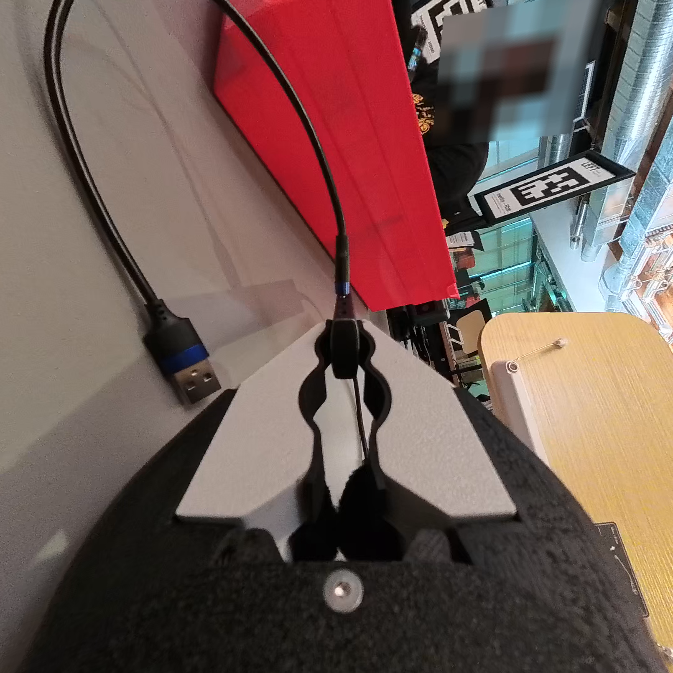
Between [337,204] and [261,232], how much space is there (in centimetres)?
6.5

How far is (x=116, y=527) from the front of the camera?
2.41 inches

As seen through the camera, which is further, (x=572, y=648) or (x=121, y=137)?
(x=121, y=137)

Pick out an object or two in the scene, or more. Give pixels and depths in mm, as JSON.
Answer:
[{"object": "dark hub", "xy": [342, 354], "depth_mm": 113}, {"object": "blue-banded USB-A plug", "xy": [184, 367], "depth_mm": 115}, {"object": "blue-ringed USB-C plug", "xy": [342, 291], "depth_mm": 144}, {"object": "wooden tabletop", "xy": [598, 456], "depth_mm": 311}, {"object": "red bin", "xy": [338, 108], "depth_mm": 205}]

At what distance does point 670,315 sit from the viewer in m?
4.345

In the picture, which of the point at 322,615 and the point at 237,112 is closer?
the point at 322,615

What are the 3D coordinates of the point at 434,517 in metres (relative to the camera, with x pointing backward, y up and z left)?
(-0.061, -0.035, -0.019)

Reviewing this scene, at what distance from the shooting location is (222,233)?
0.171 metres

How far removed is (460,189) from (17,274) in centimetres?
130.3

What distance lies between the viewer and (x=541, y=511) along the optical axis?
0.061m

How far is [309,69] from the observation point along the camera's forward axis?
187 millimetres

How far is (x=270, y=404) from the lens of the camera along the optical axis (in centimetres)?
8.9

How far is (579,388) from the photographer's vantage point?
344 millimetres

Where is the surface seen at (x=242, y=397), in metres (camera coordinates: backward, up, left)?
(-0.092, -0.017, 0.026)

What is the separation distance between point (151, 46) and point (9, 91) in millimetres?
91

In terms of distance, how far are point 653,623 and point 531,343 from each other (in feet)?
0.839

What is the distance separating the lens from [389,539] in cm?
16.1

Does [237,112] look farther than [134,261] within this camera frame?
Yes
